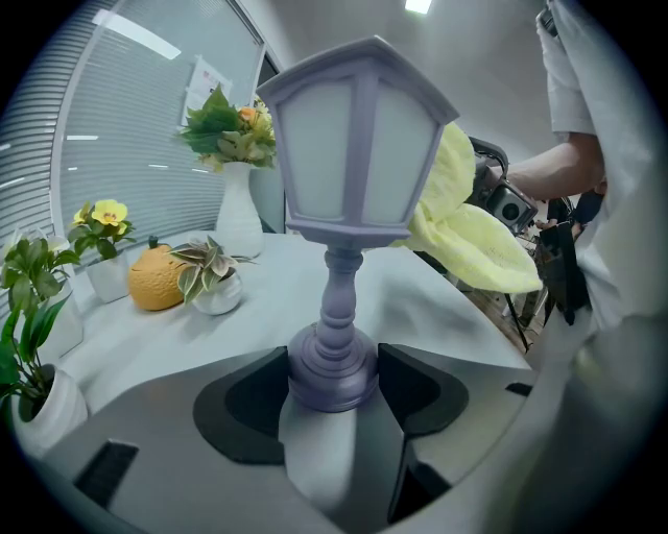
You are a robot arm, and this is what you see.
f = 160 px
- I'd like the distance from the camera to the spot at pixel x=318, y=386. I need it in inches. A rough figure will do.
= 3
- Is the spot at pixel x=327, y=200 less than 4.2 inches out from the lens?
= Yes
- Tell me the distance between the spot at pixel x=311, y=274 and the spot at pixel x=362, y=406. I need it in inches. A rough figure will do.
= 8
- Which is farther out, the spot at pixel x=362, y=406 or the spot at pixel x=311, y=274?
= spot at pixel x=311, y=274
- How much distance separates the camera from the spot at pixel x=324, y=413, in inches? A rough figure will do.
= 3
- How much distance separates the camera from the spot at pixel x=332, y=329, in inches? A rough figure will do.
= 3
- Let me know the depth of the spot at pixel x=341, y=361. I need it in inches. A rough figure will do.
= 3
